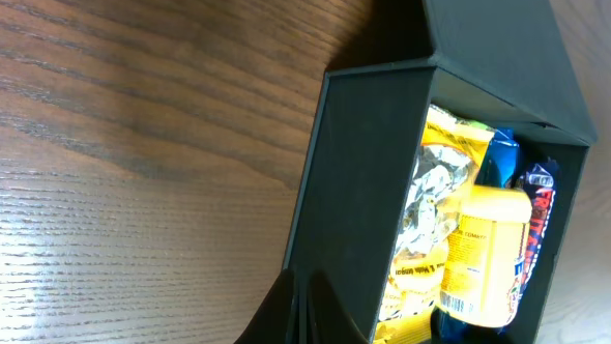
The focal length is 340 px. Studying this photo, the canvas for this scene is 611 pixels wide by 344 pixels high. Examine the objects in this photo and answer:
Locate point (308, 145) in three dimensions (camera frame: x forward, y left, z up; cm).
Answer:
(21.5, -0.2, 1.7)

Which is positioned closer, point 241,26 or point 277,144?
point 241,26

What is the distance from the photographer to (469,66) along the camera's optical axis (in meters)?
0.169

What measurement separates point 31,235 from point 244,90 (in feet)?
0.398

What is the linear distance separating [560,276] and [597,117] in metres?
0.226

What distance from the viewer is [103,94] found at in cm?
15.1

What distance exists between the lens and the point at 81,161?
0.496ft

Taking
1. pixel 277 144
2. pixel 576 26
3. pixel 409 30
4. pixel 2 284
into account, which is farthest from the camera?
pixel 576 26

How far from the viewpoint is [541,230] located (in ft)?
0.829

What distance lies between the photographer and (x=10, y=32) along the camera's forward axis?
0.131 m

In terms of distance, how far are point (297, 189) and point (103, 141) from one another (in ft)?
0.368

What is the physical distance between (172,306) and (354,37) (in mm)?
197

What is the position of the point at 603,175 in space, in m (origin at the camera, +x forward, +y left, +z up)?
(0.500, -0.442, -0.005)

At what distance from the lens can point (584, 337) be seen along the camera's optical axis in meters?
0.589

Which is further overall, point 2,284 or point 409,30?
point 409,30

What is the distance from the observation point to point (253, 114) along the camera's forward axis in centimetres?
19.1

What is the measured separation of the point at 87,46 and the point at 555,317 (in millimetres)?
644

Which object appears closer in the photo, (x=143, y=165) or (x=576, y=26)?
(x=143, y=165)

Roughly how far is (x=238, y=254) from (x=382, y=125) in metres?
0.113

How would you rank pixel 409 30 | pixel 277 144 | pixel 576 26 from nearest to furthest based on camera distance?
pixel 277 144 → pixel 409 30 → pixel 576 26

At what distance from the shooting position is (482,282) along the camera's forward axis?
0.222 meters

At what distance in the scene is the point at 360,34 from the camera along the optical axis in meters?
0.222

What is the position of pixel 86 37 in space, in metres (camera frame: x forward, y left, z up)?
(0.144, 0.096, 0.059)
